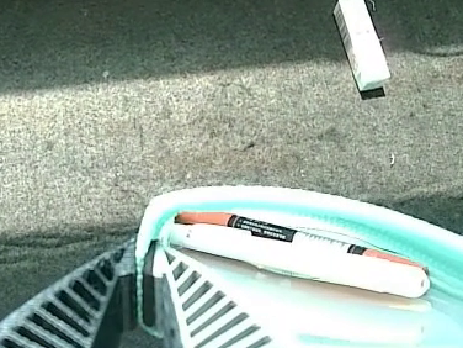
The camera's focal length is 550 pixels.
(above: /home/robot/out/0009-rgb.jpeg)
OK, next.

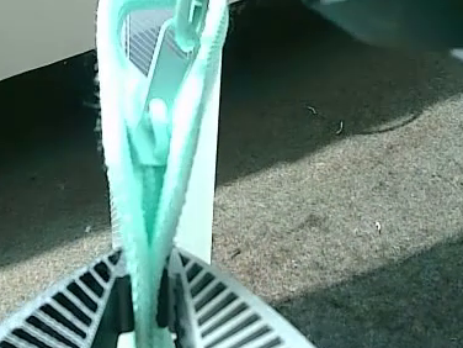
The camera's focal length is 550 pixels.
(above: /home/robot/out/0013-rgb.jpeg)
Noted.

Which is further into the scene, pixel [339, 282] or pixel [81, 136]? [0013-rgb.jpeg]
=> Pixel [81, 136]
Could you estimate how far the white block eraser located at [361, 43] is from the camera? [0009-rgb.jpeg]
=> 32.8cm
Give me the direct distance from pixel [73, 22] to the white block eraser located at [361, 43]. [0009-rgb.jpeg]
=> 16.8cm
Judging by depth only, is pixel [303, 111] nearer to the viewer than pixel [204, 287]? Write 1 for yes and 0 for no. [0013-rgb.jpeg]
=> 0
